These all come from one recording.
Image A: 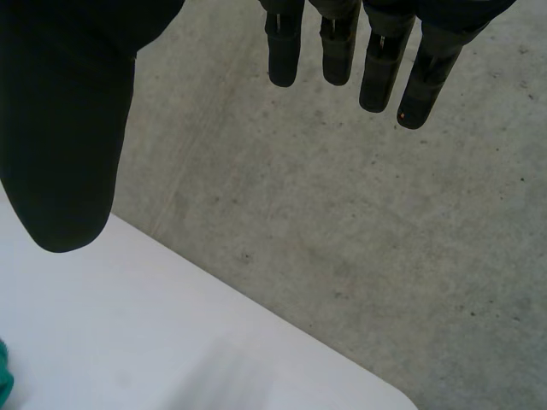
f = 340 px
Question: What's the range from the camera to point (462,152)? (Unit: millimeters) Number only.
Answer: 606

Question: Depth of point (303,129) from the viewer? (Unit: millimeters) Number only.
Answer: 659

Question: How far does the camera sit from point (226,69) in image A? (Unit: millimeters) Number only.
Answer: 677

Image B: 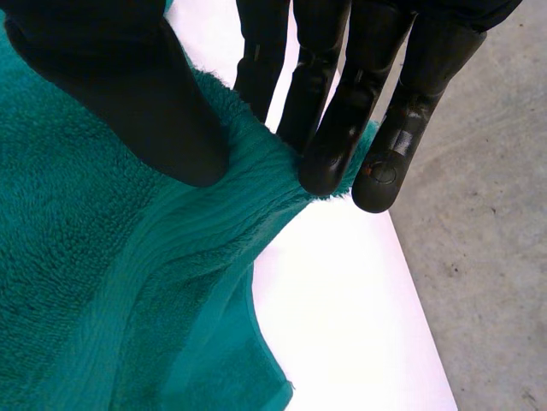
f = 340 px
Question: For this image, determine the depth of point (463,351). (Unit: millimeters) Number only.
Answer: 562

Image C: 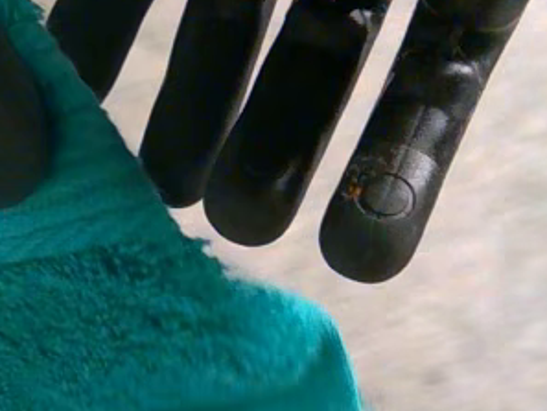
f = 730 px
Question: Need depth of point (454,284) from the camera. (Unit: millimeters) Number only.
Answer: 620

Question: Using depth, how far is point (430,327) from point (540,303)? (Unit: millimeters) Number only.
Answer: 97

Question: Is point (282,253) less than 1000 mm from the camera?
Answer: Yes

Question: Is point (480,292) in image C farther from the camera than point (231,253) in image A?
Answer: No

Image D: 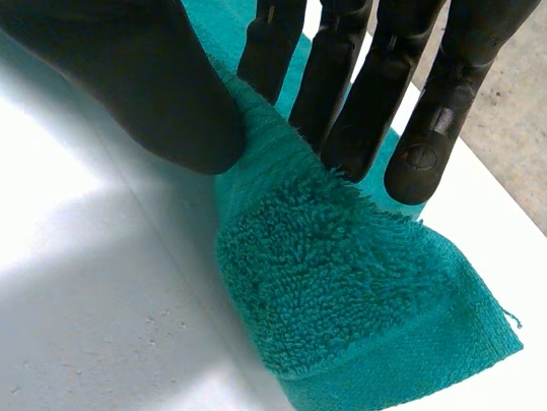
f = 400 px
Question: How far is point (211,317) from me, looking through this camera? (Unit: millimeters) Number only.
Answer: 158

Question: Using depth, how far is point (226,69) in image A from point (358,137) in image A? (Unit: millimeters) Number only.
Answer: 295

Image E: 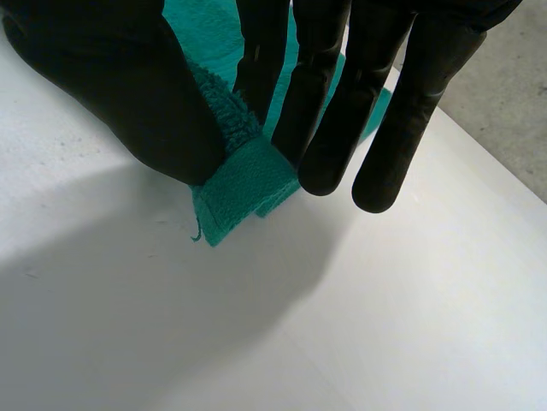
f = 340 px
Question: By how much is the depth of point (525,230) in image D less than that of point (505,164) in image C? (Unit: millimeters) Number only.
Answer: 132

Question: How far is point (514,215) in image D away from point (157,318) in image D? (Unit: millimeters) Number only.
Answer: 529

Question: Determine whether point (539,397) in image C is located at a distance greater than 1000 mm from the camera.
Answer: No

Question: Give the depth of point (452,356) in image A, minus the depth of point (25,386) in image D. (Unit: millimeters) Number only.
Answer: 531

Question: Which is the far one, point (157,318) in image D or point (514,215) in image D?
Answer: point (514,215) in image D

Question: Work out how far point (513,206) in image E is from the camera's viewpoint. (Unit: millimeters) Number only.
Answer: 442

